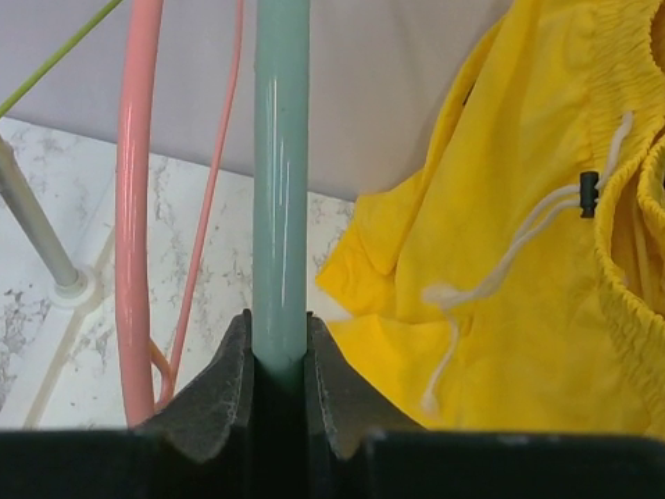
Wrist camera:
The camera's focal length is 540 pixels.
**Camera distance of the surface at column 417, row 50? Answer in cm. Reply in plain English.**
The distance from the camera to the surface at column 417, row 50 is 53.1 centimeters.

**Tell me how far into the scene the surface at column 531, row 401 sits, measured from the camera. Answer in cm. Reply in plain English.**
In this image, the depth of the surface at column 531, row 401 is roughly 34.8 centimeters.

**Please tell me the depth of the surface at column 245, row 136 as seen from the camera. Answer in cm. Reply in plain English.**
The camera depth at the surface at column 245, row 136 is 68.3 centimeters.

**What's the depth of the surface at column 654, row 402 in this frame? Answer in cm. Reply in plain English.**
The range from the camera to the surface at column 654, row 402 is 22.6 centimeters.

